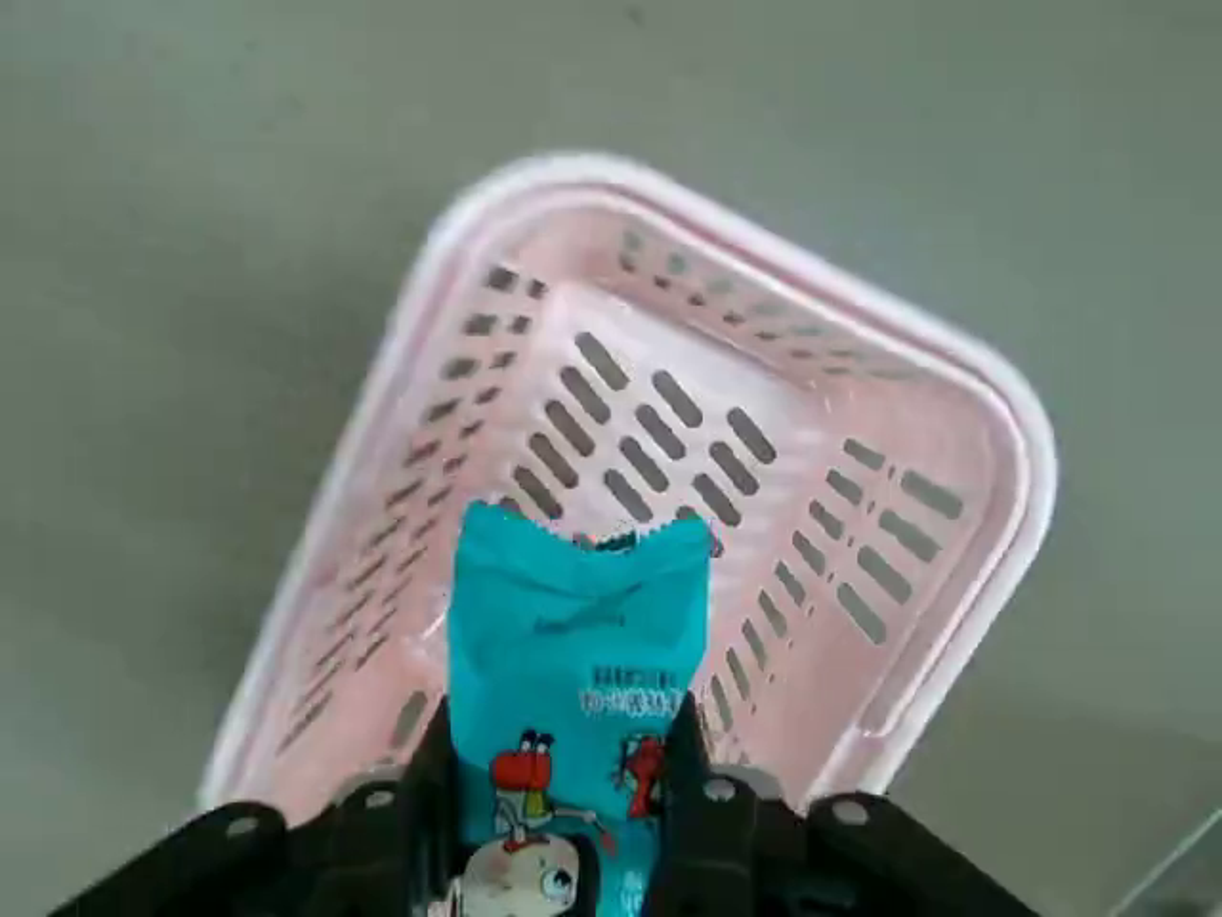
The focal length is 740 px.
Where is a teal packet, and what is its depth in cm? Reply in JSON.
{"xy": [575, 640], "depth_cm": 13.7}
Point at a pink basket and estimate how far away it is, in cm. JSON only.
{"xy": [613, 358], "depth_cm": 35.7}
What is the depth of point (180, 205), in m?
0.347
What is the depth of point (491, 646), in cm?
13.5
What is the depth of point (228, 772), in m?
0.237
